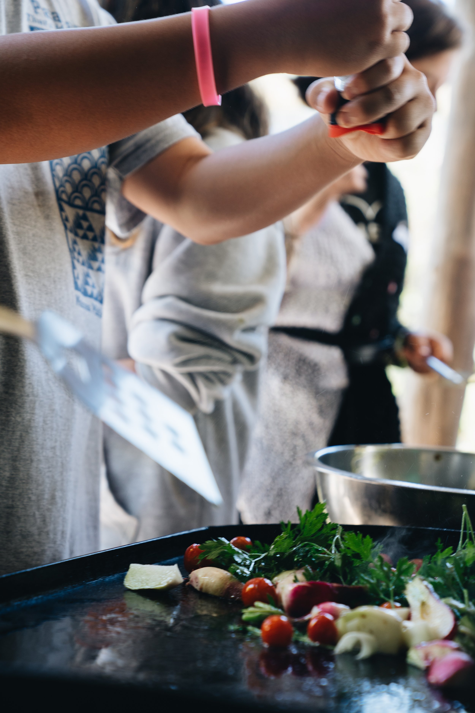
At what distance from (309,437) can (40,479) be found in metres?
0.83

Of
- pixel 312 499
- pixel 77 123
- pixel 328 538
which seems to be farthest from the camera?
pixel 312 499

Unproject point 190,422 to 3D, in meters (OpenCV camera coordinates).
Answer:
(-0.09, 0.12, 1.08)

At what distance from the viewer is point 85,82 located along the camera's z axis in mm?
490

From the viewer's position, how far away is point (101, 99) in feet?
1.63

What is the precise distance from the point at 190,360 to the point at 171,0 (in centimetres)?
61

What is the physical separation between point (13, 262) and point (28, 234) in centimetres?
5

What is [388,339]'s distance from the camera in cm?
154

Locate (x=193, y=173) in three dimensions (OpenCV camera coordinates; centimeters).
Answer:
(-7, -28, 87)

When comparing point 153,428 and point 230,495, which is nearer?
point 153,428

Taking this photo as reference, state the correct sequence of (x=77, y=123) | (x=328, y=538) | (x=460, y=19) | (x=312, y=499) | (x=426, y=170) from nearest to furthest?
(x=77, y=123)
(x=328, y=538)
(x=460, y=19)
(x=426, y=170)
(x=312, y=499)

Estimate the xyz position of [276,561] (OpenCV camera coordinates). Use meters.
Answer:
(0.04, 0.21, 0.59)

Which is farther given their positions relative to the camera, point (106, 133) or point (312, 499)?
point (312, 499)

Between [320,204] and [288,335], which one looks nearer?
[320,204]

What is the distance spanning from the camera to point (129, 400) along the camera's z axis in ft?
2.56

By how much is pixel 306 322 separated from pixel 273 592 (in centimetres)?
99

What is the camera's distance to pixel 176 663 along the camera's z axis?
0.40 m

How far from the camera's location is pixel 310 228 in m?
1.31

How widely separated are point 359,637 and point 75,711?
213mm

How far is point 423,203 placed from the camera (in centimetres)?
143

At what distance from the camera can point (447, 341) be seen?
5.28ft

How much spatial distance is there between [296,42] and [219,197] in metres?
0.35

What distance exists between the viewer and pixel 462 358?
168cm
